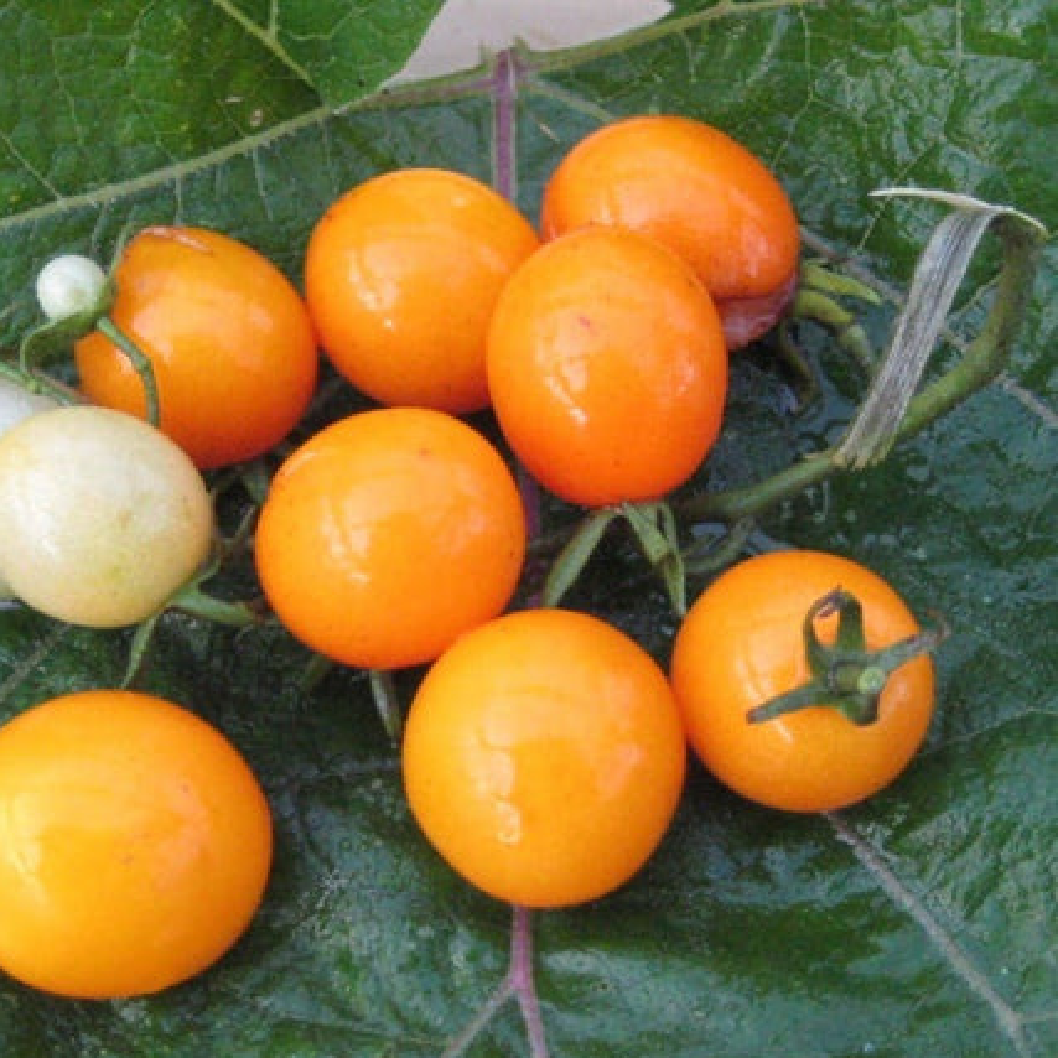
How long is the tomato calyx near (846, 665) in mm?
Approximately 20 mm
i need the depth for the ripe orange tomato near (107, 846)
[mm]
Approximately 255 mm
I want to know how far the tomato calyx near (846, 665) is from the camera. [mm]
Approximately 249 mm
